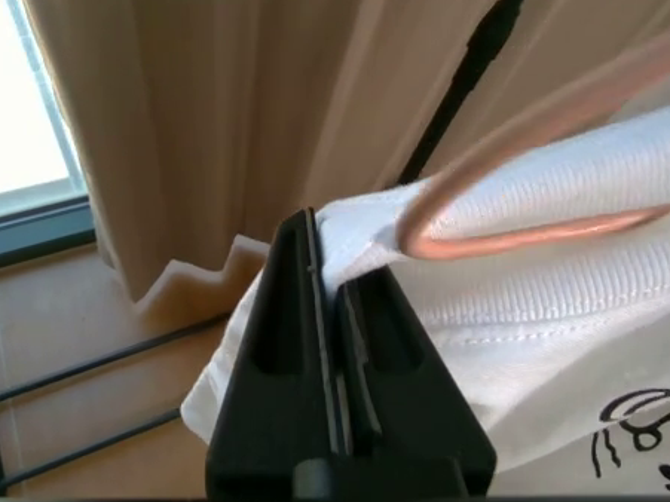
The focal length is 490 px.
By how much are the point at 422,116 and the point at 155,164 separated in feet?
1.698

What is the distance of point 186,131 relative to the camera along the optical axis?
0.745 metres

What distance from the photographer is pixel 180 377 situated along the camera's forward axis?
3.354 feet

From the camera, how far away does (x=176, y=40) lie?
0.607 m

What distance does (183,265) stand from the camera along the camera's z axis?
3.820 feet

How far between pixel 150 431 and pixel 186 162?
0.552 m

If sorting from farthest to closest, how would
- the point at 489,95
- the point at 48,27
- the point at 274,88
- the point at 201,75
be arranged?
the point at 489,95, the point at 274,88, the point at 201,75, the point at 48,27

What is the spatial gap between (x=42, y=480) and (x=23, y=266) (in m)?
0.481

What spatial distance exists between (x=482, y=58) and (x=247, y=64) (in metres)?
0.374

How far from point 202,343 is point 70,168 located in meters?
0.509

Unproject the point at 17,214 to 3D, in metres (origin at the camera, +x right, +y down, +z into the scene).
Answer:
(-0.736, -0.085, 1.044)

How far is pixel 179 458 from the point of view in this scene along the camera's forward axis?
0.941 meters

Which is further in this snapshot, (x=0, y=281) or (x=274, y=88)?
(x=0, y=281)

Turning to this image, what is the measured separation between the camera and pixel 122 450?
3.017 ft

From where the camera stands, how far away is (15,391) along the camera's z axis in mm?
909

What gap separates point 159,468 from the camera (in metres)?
0.921

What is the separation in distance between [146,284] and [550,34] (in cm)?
93.2

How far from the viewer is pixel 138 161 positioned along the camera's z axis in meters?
0.756

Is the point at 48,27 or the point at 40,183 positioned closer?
the point at 48,27

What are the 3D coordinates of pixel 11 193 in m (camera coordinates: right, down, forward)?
(-0.743, -0.132, 1.033)

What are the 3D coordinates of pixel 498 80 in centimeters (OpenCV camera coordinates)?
(30.7, -32.5, 95.8)

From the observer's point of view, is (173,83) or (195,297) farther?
(195,297)

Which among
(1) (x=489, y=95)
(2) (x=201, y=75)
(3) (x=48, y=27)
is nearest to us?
(3) (x=48, y=27)
